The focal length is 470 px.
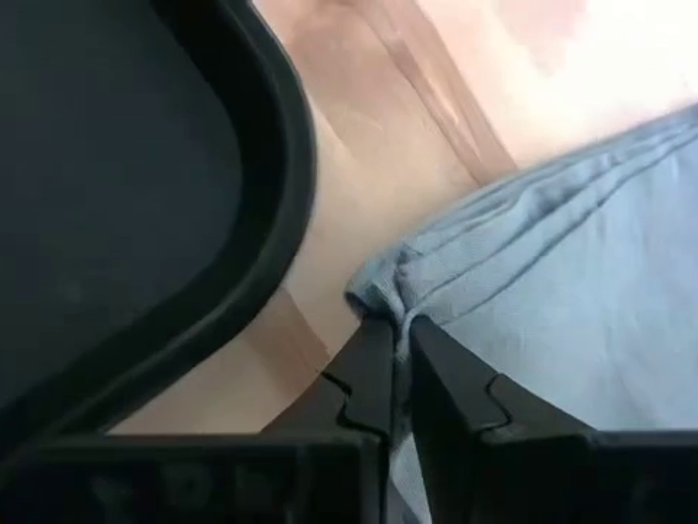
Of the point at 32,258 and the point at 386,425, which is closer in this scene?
the point at 386,425

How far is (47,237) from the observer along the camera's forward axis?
0.142 metres

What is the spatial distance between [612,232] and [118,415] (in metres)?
0.186

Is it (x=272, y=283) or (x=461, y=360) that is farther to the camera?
(x=272, y=283)

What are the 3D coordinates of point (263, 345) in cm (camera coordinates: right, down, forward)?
(-2.7, 2.7, 15.5)

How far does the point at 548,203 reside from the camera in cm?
17.9

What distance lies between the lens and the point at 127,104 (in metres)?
0.155

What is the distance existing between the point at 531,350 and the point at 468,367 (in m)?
0.105

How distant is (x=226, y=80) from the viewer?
0.159 meters

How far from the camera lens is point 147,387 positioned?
0.435 ft

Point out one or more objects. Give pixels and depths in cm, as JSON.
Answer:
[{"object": "napkin", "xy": [628, 277], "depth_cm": 18.7}]

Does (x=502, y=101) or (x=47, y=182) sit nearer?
(x=47, y=182)

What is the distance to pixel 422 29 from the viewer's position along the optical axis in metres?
0.195

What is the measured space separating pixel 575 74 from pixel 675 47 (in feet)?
0.212

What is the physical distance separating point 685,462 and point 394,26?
193mm

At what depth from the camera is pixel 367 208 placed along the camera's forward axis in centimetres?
18.0

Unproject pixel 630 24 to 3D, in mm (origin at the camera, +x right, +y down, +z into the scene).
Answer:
(136, -115, 222)

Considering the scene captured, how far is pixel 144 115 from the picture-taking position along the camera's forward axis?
156mm
